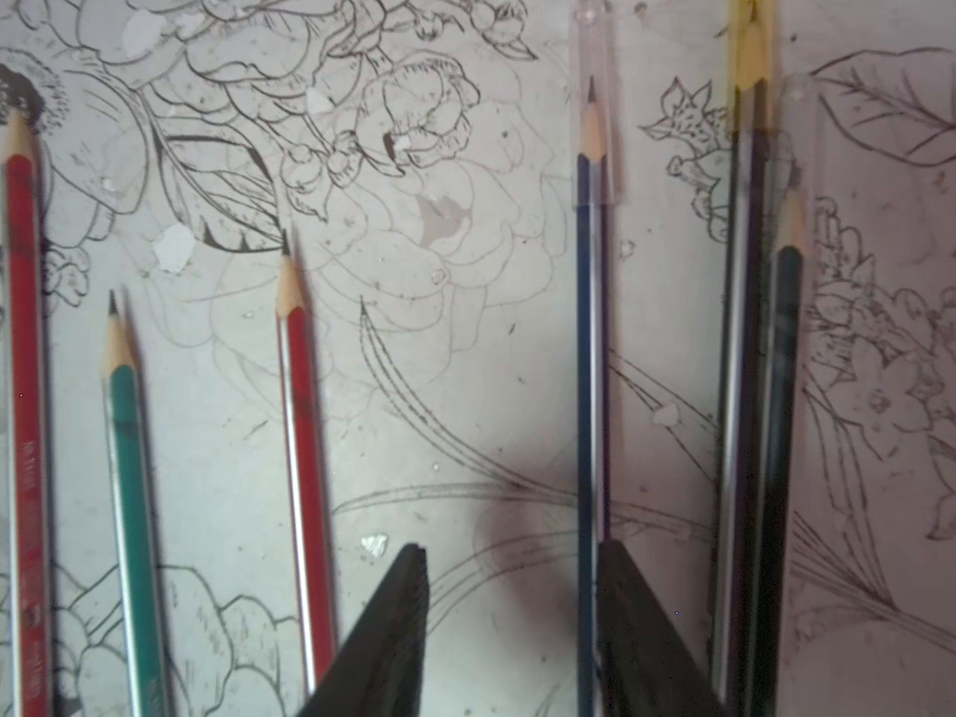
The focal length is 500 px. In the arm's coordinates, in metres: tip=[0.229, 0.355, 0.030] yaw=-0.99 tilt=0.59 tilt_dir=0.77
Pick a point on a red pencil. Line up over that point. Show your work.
Red pencil: at (32, 620)
Spot straight below the gripper: (522, 536)
Offset right in the picture ≈ -0.122 m
Offset up in the picture ≈ -0.023 m
Picture right, in the arm's axes = (cos(yaw), sin(yaw)) = (cos(-0.99), sin(-0.99)) = (0.549, -0.836)
Picture up, in the arm's axes = (-sin(yaw), cos(yaw)) = (0.836, 0.549)
Move = offset right · picture right + offset up · picture up = -0.122 · (0.549, -0.836) + (-0.023) · (0.836, 0.549) = (-0.086, 0.089) m
Target = tip + move = (0.229, 0.355) + (-0.086, 0.089) = (0.143, 0.444) m
Distance to move = √((-0.086)² + 0.089²) = 0.124 m
Already lined up (within 0.02 m)? 0.124 ≥ 0.02, so no
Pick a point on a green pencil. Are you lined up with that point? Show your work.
Green pencil: at (120, 368)
Spot straight below the gripper: (522, 536)
Offset right in the picture ≈ -0.101 m
Offset up in the picture ≈ 0.035 m
Picture right, in the arm's axes = (cos(yaw), sin(yaw)) = (cos(-0.99), sin(-0.99)) = (0.549, -0.836)
Picture up, in the arm's axes = (-sin(yaw), cos(yaw)) = (0.836, 0.549)
Move = offset right · picture right + offset up · picture up = -0.101 · (0.549, -0.836) + 0.035 · (0.836, 0.549) = (-0.026, 0.104) m
Target = tip + move = (0.229, 0.355) + (-0.026, 0.104) = (0.203, 0.459) m
Distance to move = √((-0.026)² + 0.104²) = 0.107 m
Lined up (within 0.02 m)? 0.107 ≥ 0.02, so no
